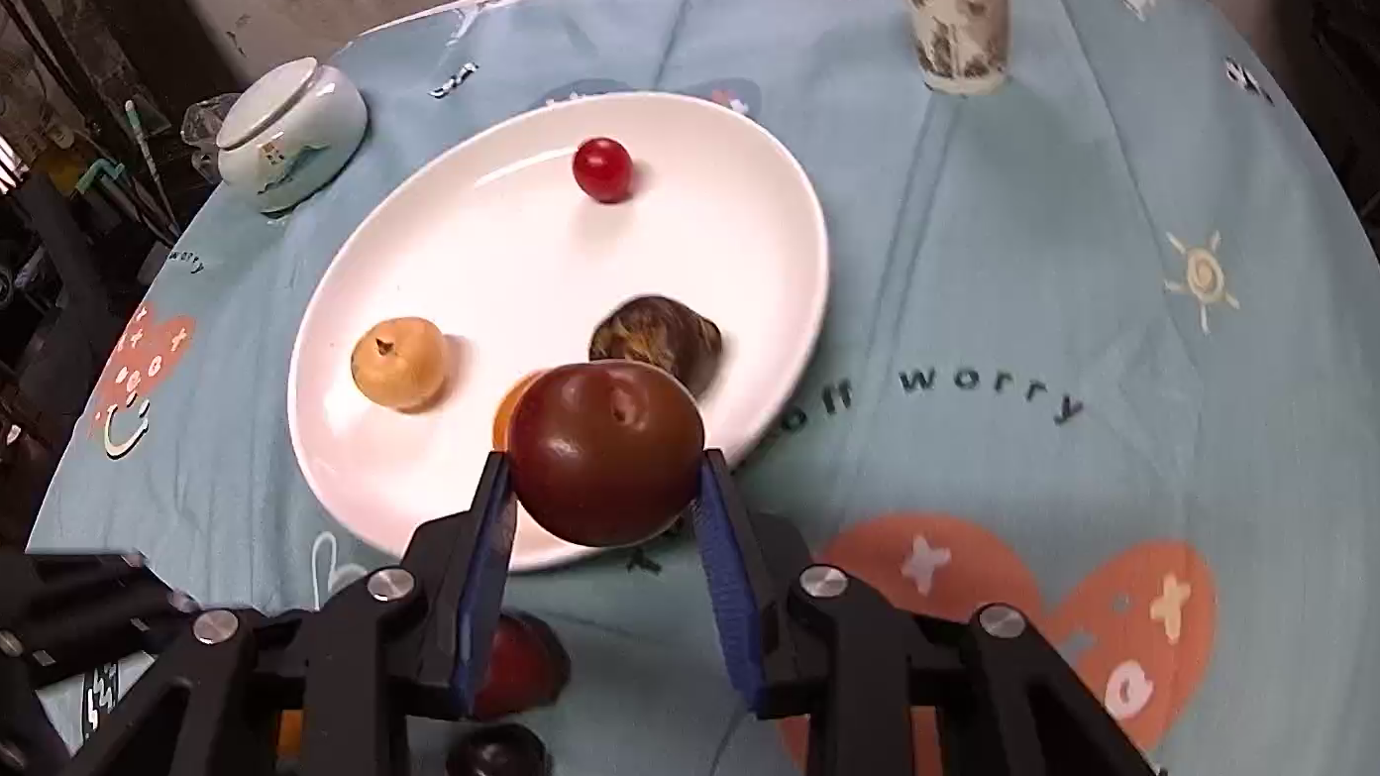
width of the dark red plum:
3.8 centimeters.
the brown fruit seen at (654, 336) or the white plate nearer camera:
The brown fruit.
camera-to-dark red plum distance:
10.6 centimeters.
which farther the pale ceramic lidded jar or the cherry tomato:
The pale ceramic lidded jar.
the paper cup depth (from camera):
24.1 centimeters.
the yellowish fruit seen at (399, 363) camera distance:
25.0 centimeters.
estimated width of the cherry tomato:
3.0 centimeters.
